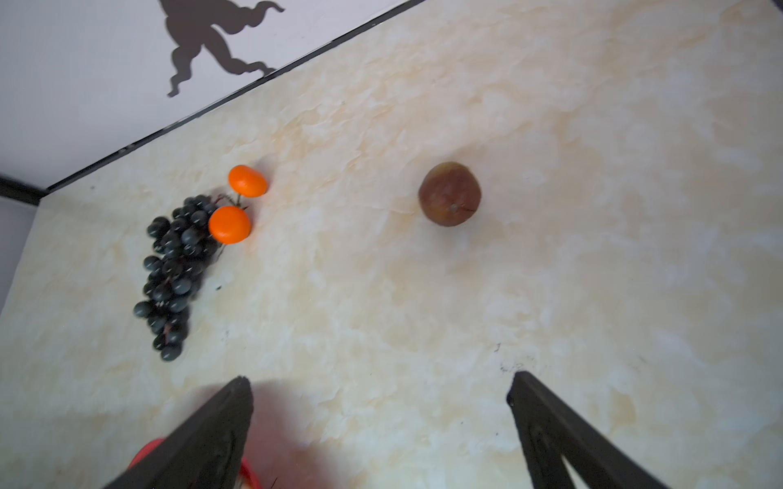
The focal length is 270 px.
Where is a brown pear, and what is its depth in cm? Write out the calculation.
Pixel: (449, 194)
Edges: (431, 168), (466, 220)
Size in the image = √((466 − 431)² + (220 − 168)²) = 63 px
Real size ≈ 5.0 cm
Depth = focal length × real size ÷ size in the image = 270 × 5.0 ÷ 63 = 21.4 cm
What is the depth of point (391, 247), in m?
0.272
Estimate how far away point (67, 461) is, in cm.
34.1
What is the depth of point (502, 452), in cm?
19.6
